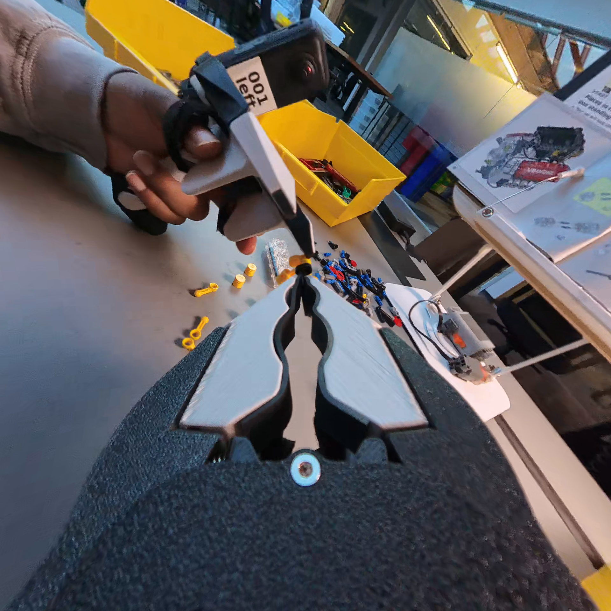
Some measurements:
(1) Tell me the distance from the viewpoint to the motor near (471, 339).
Solution: 36.8 cm
(2) Tell me the distance from the viewpoint to the grey table near (82, 297).
Solution: 16.9 cm
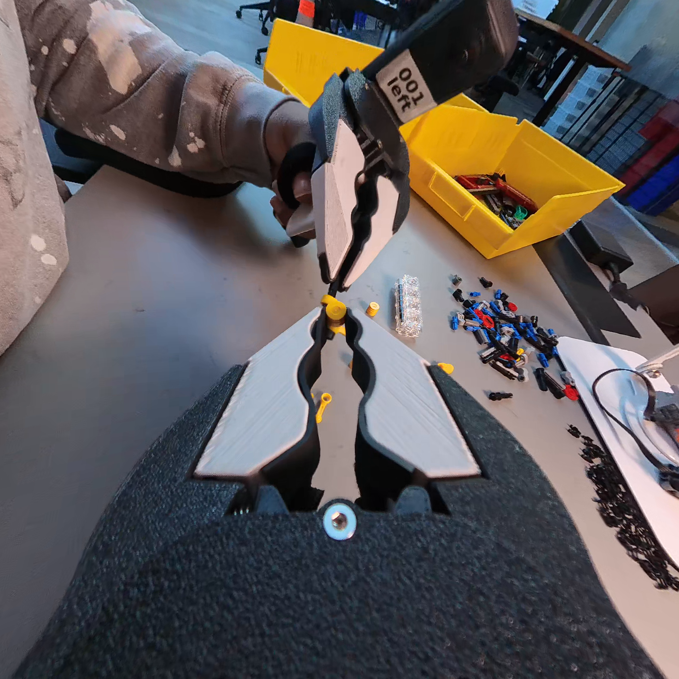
(3) Tell me the distance from the viewpoint to the thin black pin near (332, 289).
Solution: 15.3 cm
(4) Tell me the distance from the viewpoint to the point at (347, 303).
Solution: 27.3 cm
